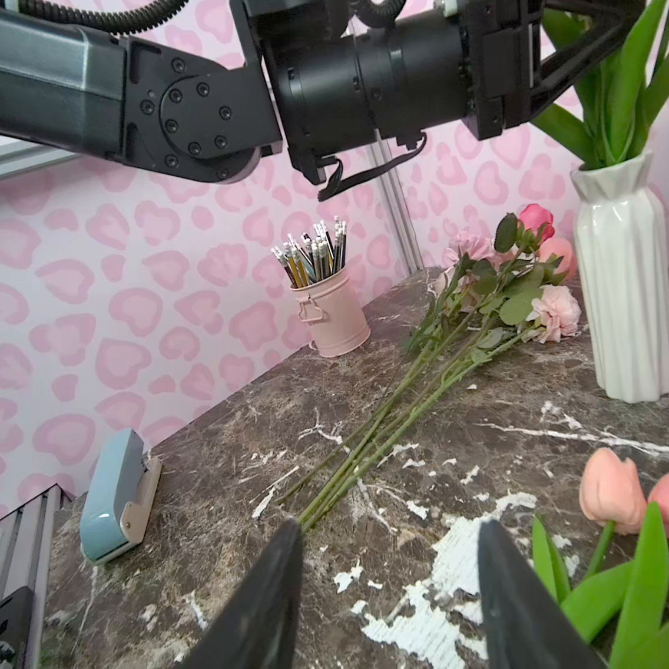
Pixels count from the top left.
Question: Which way, left or right, should you tell someone standing behind the camera and facing the same way to turn so the pale blue stapler is straight ahead?
Answer: Left

Question: Of the white ribbed vase and the pale blue stapler, how many sit further left in the photo than the pale blue stapler: none or one?
Answer: None

Question: With y pointing up, when moving the mouse from the pale blue stapler to the white ribbed vase, is the vertical offset negative or positive?
Answer: Positive

Question: Does the left half of the photo contain less or more of the white ribbed vase than the right half?
Answer: Less

Question: Using screen coordinates where y increases downward, is the dy needed to move a cursor from the white ribbed vase to the pale blue stapler positive or negative?
Answer: Positive

